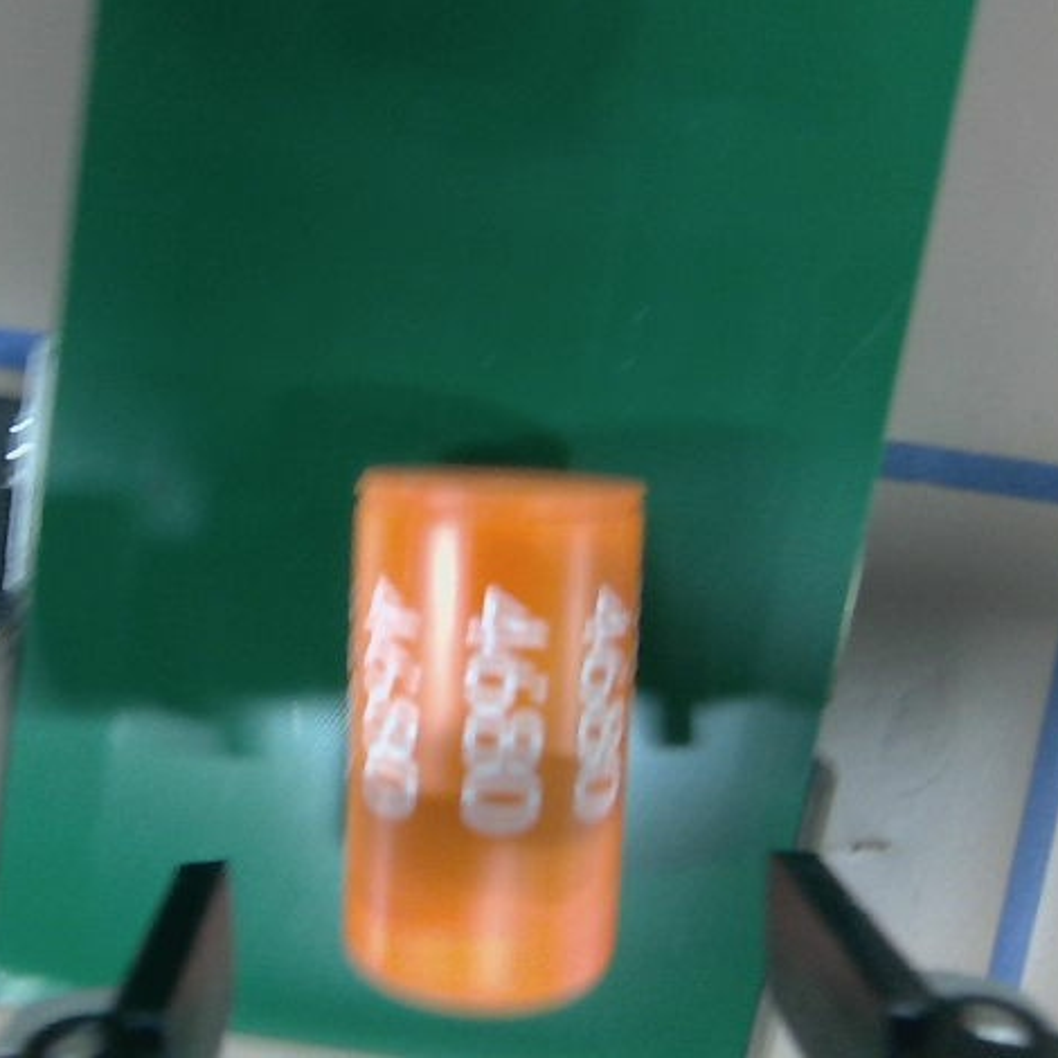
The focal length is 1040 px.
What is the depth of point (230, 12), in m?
0.177
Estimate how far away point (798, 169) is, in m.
0.180
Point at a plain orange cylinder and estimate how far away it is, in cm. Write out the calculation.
Location: (498, 575)
Edge pixels: (353, 737), (625, 748)
Size in the image = sqrt((625 - 353)^2 + (748 - 737)^2) = 272 px
Actual size: about 4.3 cm
Distance = focal length * actual size / size in the image = 1040 * 4.3 / 272 = 16.4 cm
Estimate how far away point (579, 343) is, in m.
0.184
